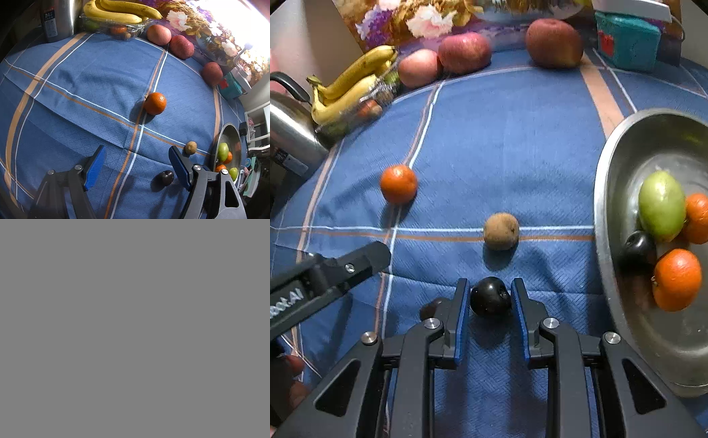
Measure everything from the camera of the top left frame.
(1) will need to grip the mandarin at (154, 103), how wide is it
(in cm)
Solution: I'd say 3.2 centimetres.
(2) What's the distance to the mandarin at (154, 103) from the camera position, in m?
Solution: I'd say 0.147 metres.
